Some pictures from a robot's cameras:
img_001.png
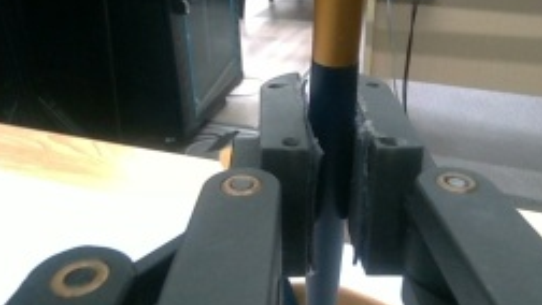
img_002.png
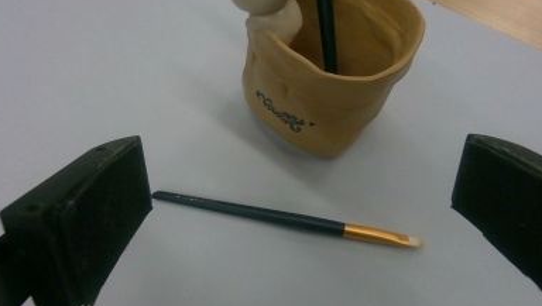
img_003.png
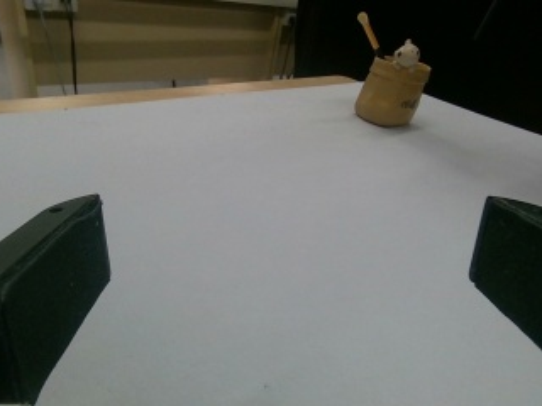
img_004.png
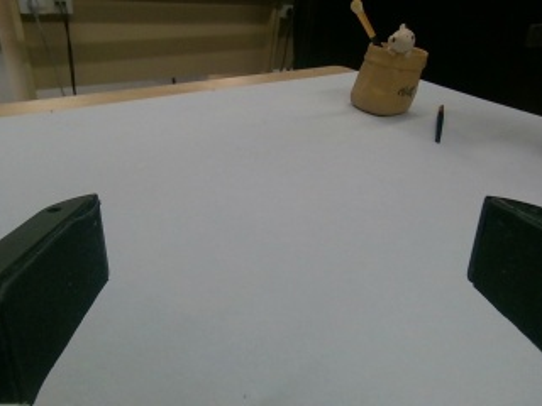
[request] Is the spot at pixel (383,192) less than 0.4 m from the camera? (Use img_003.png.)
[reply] Yes.
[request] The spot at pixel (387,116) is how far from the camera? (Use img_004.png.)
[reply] 0.476 m.
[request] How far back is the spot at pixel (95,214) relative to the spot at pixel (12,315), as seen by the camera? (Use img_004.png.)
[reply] 0.031 m.
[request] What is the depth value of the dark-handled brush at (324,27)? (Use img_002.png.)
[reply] 0.154 m.
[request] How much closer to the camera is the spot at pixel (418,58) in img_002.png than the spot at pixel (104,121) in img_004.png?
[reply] 0.136 m.
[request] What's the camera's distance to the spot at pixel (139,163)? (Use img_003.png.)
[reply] 0.303 m.
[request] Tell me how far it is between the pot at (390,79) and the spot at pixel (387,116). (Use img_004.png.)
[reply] 0.044 m.
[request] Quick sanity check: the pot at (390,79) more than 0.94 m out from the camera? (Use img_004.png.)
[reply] No.
